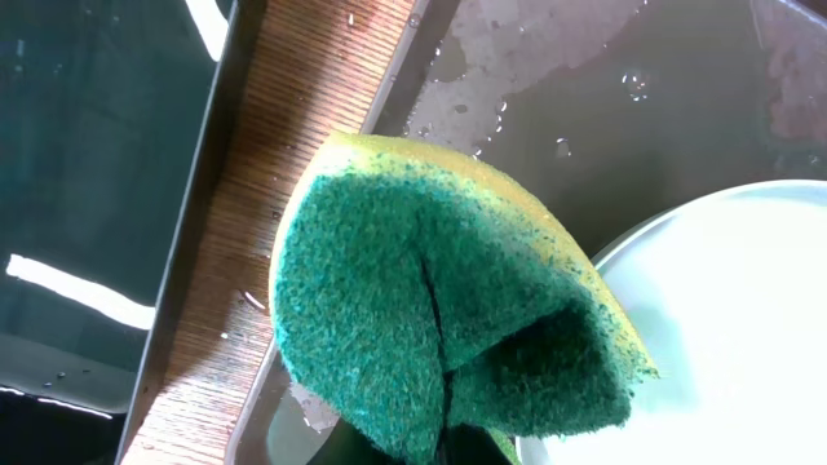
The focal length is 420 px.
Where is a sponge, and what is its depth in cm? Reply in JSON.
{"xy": [452, 322], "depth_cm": 6.9}
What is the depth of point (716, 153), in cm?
16.0
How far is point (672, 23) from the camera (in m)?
0.148
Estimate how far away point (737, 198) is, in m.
0.156
